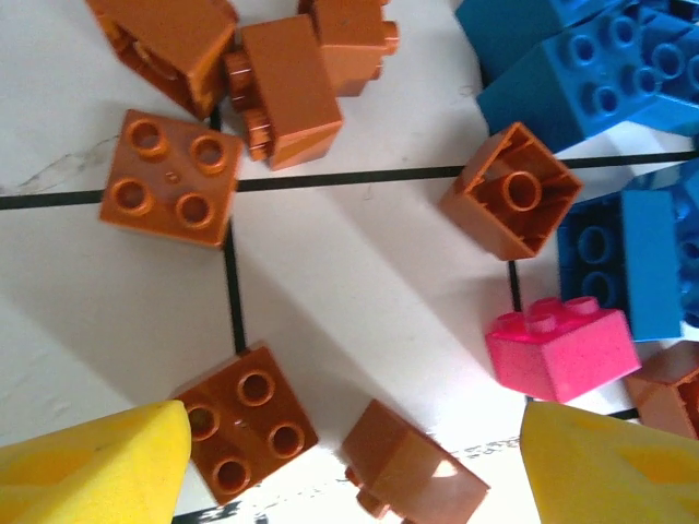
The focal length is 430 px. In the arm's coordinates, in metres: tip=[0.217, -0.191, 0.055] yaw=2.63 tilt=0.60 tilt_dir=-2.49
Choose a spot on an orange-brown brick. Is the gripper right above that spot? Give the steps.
Orange-brown brick: pixel (248, 420)
Where the gripper would land: (314, 381)
Error right in the picture ≈ -0.022 m
Error up in the picture ≈ -0.006 m
Picture right, in the arm's axes = (cos(yaw), sin(yaw)) = (cos(2.63), sin(2.63)) = (-0.872, 0.490)
Picture up, in the arm's axes = (-sin(yaw), cos(yaw)) = (-0.490, -0.872)
Move = error right * picture right + error up * picture up = -0.022 * (-0.872, 0.490) + (-0.006) * (-0.490, -0.872) = (0.022, -0.006) m
Target = tip + move = (0.217, -0.191) + (0.022, -0.006) = (0.239, -0.197) m
Length of the move = sqrt(0.022^2 + (-0.006)^2) = 0.023 m
Lined up (within 0.02 m)? 0.023 >= 0.02, so no
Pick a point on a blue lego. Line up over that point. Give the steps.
Blue lego: pixel (617, 248)
Where the gripper would land: (314, 381)
Error right in the picture ≈ 0.097 m
Error up in the picture ≈ 0.044 m
Picture right, in the arm's axes = (cos(yaw), sin(yaw)) = (cos(2.63), sin(2.63)) = (-0.872, 0.490)
Picture up, in the arm's axes = (-sin(yaw), cos(yaw)) = (-0.490, -0.872)
Move = error right * picture right + error up * picture up = 0.097 * (-0.872, 0.490) + 0.044 * (-0.490, -0.872) = (-0.106, 0.009) m
Target = tip + move = (0.217, -0.191) + (-0.106, 0.009) = (0.111, -0.182) m
Length of the move = sqrt((-0.106)^2 + 0.009^2) = 0.106 m
Lined up already (within 0.02 m)? 0.106 >= 0.02, so no
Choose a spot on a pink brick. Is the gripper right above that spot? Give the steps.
Pink brick: pixel (557, 352)
Where the gripper would land: (314, 381)
Error right in the picture ≈ 0.066 m
Error up in the picture ≈ 0.012 m
Picture right, in the arm's axes = (cos(yaw), sin(yaw)) = (cos(2.63), sin(2.63)) = (-0.872, 0.490)
Picture up, in the arm's axes = (-sin(yaw), cos(yaw)) = (-0.490, -0.872)
Move = error right * picture right + error up * picture up = 0.066 * (-0.872, 0.490) + 0.012 * (-0.490, -0.872) = (-0.063, 0.022) m
Target = tip + move = (0.217, -0.191) + (-0.063, 0.022) = (0.154, -0.169) m
Length of the move = sqrt((-0.063)^2 + 0.022^2) = 0.067 m
Lined up (within 0.02 m)? 0.067 >= 0.02, so no
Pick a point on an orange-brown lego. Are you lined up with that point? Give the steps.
Orange-brown lego: pixel (170, 185)
Where the gripper would land: (314, 381)
Error right in the picture ≈ -0.043 m
Error up in the picture ≈ 0.057 m
Picture right, in the arm's axes = (cos(yaw), sin(yaw)) = (cos(2.63), sin(2.63)) = (-0.872, 0.490)
Picture up, in the arm's axes = (-sin(yaw), cos(yaw)) = (-0.490, -0.872)
Move = error right * picture right + error up * picture up = -0.043 * (-0.872, 0.490) + 0.057 * (-0.490, -0.872) = (0.010, -0.071) m
Target = tip + move = (0.217, -0.191) + (0.010, -0.071) = (0.227, -0.262) m
Length of the move = sqrt(0.010^2 + (-0.071)^2) = 0.072 m
Lined up (within 0.02 m)? 0.072 >= 0.02, so no
